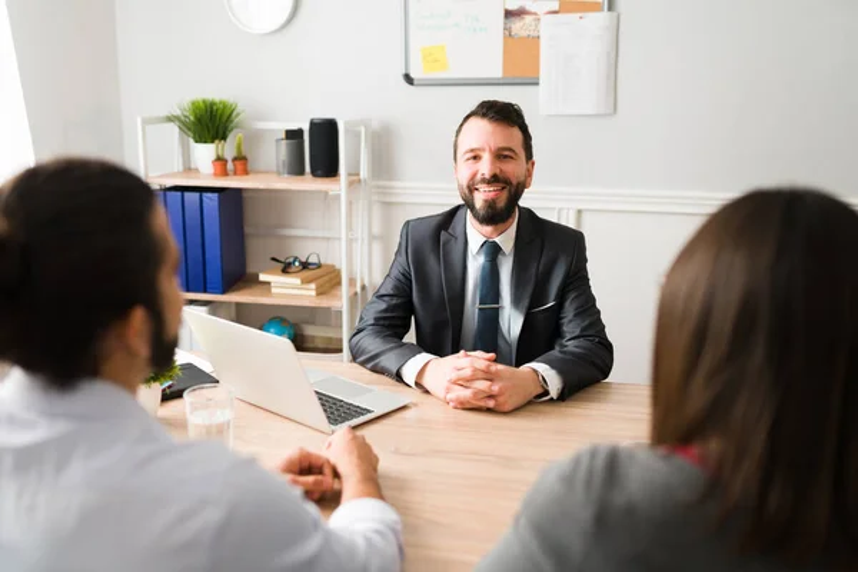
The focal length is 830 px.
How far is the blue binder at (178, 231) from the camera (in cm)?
318.2
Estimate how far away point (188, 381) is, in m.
1.744
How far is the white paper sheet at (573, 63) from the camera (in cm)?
309.6
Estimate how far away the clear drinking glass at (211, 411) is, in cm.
140.0
